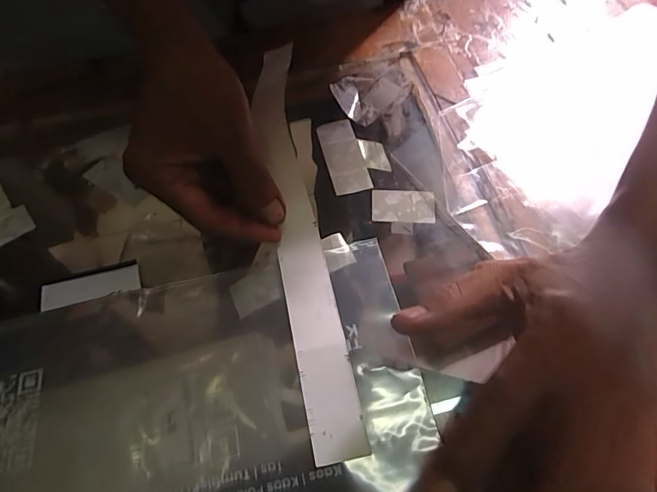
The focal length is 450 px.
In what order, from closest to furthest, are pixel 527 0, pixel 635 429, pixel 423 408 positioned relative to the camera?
pixel 635 429, pixel 423 408, pixel 527 0

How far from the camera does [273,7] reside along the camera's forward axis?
0.42 m

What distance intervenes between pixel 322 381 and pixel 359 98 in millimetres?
222

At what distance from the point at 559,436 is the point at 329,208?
190 millimetres

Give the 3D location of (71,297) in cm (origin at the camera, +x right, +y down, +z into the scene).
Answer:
(-15.9, 3.2, 27.7)

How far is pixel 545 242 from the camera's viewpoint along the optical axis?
0.28 metres

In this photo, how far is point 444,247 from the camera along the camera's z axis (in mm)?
285

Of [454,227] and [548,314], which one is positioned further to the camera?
[454,227]

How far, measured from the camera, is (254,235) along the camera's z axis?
27.5 cm

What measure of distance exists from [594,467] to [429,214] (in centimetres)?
17.4

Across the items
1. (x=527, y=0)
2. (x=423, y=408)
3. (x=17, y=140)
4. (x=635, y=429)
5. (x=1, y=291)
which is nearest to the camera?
(x=635, y=429)

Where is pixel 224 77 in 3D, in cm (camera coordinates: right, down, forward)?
(-6.0, -9.7, 25.8)

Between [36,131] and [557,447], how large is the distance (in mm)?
401

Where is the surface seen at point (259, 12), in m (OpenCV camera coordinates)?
(-0.066, -0.222, 0.425)

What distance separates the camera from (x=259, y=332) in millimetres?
347

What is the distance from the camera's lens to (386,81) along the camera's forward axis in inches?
13.91

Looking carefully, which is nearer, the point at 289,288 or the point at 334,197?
the point at 289,288

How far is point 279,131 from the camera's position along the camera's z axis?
0.30 metres

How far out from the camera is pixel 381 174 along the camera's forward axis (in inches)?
12.57

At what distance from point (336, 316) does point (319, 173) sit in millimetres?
111

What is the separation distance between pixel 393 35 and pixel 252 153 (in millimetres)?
214

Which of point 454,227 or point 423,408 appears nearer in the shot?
point 423,408

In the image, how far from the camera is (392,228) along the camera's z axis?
297 millimetres
